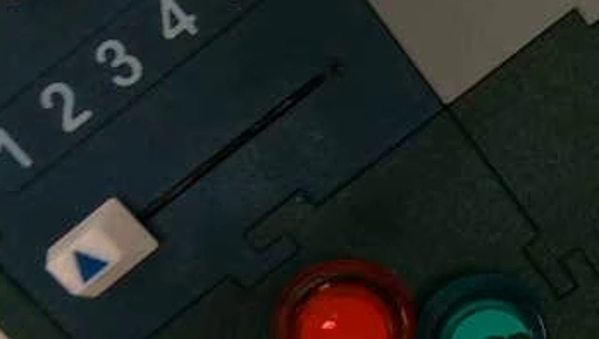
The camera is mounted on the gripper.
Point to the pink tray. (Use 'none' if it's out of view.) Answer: none
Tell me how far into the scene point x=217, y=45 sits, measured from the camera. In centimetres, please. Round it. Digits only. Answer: 17
